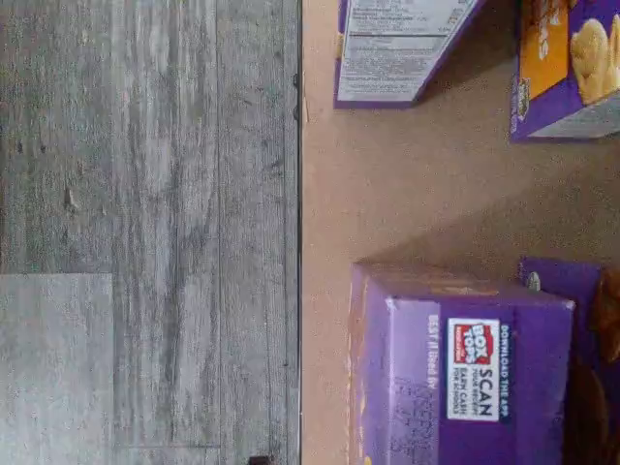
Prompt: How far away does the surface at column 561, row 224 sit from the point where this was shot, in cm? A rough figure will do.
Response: Estimated at 35cm.

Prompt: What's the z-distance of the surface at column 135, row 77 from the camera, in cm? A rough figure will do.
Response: 42cm.

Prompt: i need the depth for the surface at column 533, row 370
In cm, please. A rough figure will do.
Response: Close to 15cm.

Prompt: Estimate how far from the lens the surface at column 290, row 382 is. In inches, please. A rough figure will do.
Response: About 17in from the camera.

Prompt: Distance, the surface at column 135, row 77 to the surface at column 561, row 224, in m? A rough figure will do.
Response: roughly 0.30m

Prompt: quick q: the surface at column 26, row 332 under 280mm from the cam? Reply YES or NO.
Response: NO.

